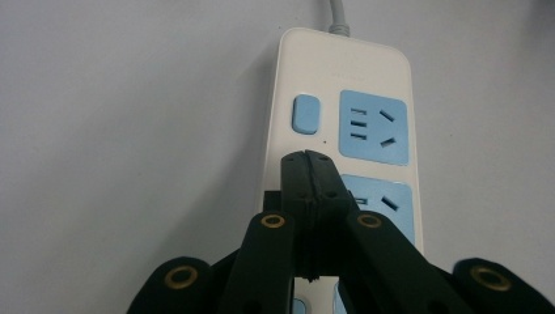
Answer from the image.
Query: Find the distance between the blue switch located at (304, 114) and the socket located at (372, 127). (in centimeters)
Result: 3.2 cm
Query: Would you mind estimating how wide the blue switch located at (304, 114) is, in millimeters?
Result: 12 mm
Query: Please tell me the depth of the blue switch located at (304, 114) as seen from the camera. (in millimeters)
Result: 125 mm
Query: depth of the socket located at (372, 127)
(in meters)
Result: 0.130 m
